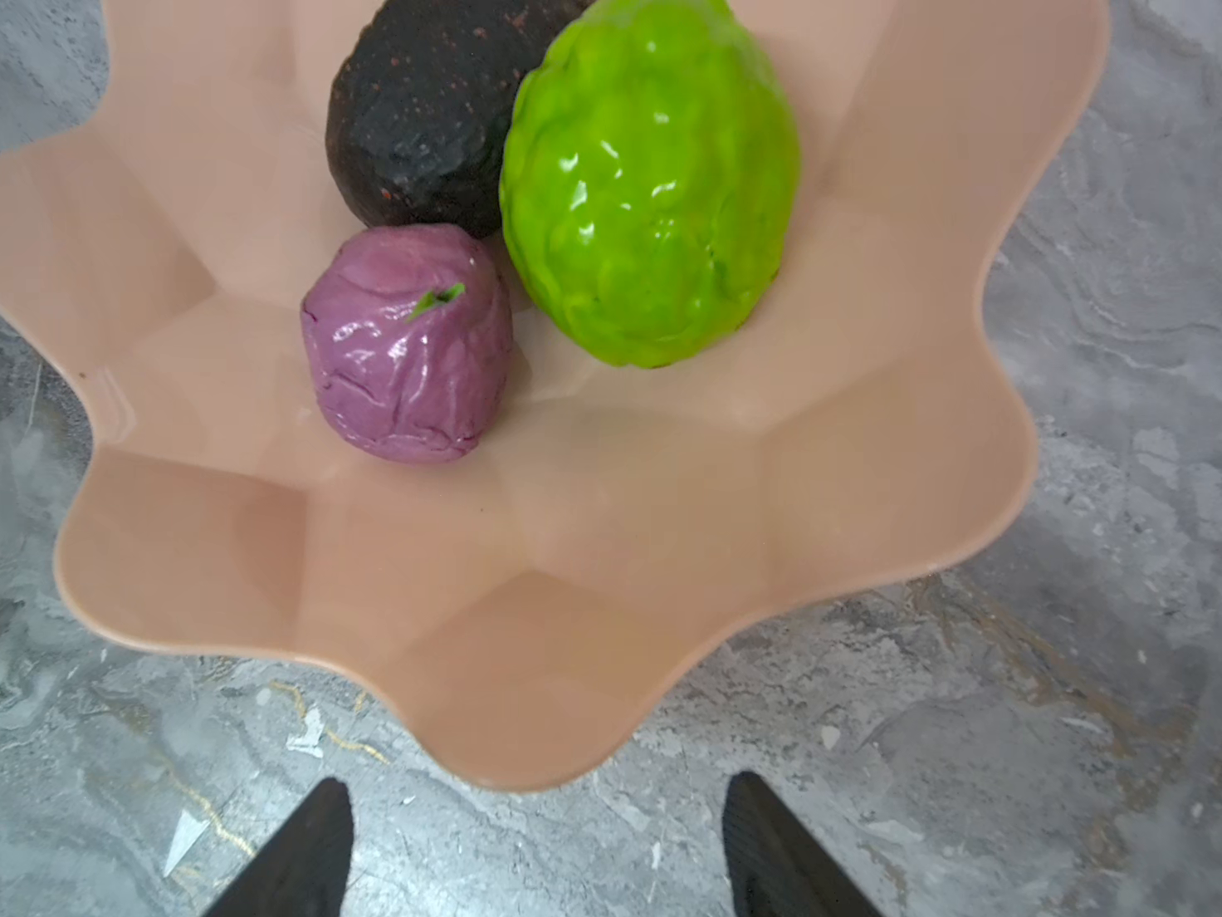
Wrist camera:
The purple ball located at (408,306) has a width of 50 mm.
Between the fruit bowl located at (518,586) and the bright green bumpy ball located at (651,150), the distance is 95 mm.
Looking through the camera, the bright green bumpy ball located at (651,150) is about 109 mm away.
